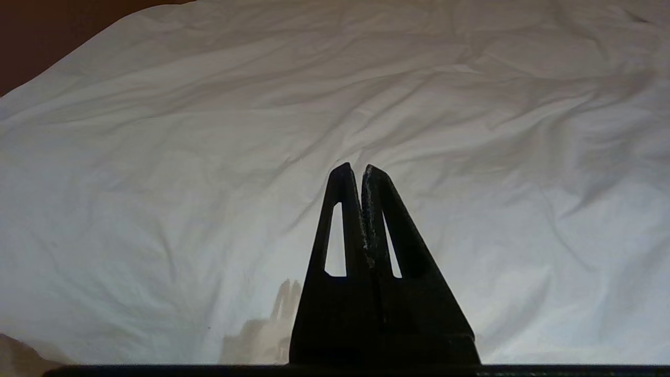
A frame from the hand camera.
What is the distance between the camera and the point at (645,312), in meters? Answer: Roughly 0.350m from the viewpoint.
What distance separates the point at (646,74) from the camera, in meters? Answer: Depth: 0.626m.
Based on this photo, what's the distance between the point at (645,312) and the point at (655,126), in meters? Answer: Around 0.277m, point to point.
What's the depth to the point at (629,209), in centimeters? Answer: It's 37.9cm away.
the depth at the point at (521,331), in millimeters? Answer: Approximately 366mm.
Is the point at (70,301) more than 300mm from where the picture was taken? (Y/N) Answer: Y
